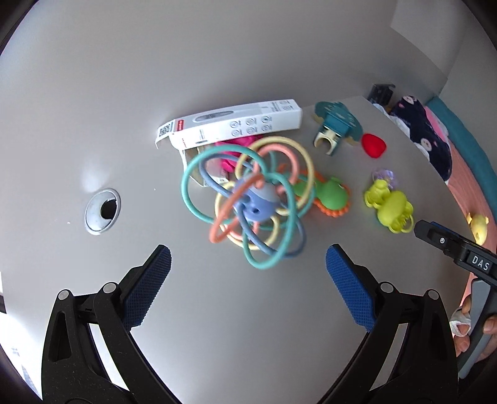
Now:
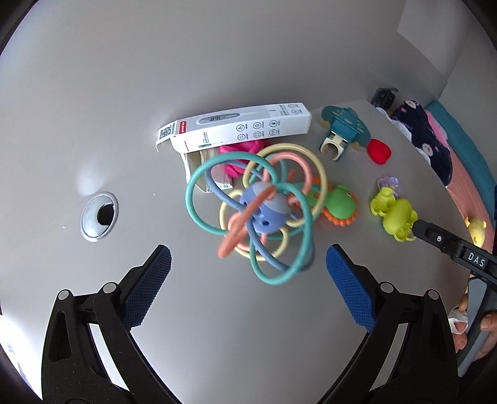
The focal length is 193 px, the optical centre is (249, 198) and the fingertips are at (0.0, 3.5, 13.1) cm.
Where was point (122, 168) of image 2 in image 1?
[124, 165]
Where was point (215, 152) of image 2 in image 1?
[211, 148]
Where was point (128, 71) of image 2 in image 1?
[128, 74]
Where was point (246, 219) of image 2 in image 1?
[233, 204]
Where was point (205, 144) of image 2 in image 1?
[202, 140]
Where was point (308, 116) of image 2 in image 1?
[299, 111]
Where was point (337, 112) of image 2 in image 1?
[329, 108]
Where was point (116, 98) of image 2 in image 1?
[117, 100]
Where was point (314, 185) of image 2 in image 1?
[301, 175]
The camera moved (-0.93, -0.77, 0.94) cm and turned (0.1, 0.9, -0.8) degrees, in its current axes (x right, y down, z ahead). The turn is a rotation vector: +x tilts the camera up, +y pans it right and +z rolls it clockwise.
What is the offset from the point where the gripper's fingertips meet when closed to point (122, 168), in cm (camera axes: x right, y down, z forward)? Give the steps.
Match in image 1: (124, 165)
Lens distortion: too large to triangulate
Depth by eye ~ 20.3 cm
Right of the camera ~ -16.1 cm
Down from the camera ~ -3.8 cm
Offset = (right, down, depth) - fingertips = (-16.1, -3.8, 20.3) - (0.0, 3.5, 13.1) = (-16.1, -7.3, 7.2) cm
Between the fingers? no
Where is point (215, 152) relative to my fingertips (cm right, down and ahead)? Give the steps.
Match in image 1: (211, 148)
Lens distortion: small
With the camera's turn undone = (211, 148) rotated by (-0.1, -0.9, 0.8) degrees = (209, 148)
Parallax in x = 209 - 215 = -6 px, too small to triangulate
Depth by eye ~ 20.3 cm
Right of the camera ~ -3.7 cm
Down from the camera ~ -5.0 cm
Offset = (right, down, depth) - fingertips = (-3.7, -5.0, 20.3) - (0.0, 3.5, 13.1) = (-3.7, -8.5, 7.2) cm
Between the fingers? no
